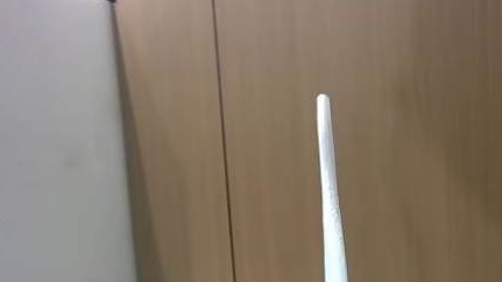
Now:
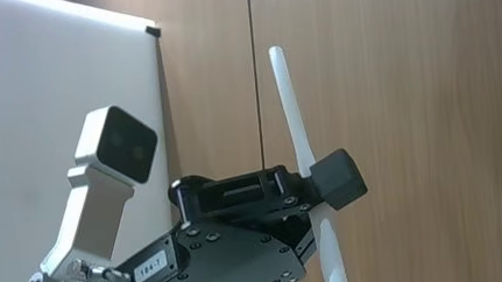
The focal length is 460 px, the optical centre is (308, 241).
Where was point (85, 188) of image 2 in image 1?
moved
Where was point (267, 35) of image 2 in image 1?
[229, 10]
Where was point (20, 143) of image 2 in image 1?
out of view
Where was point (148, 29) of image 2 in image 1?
out of view
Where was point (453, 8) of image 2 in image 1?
out of view
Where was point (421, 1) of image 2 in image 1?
out of view
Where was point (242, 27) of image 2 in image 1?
out of view
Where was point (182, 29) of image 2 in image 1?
out of view
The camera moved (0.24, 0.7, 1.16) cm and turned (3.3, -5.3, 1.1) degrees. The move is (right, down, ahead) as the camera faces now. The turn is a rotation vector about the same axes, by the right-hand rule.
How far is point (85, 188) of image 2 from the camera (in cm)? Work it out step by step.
Match in image 1: it moved, so can't triangulate
Depth by eye ≈ 27.4 cm
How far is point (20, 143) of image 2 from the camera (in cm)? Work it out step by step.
Match in image 1: out of view, so can't triangulate
Depth by eye ≈ 68.3 cm
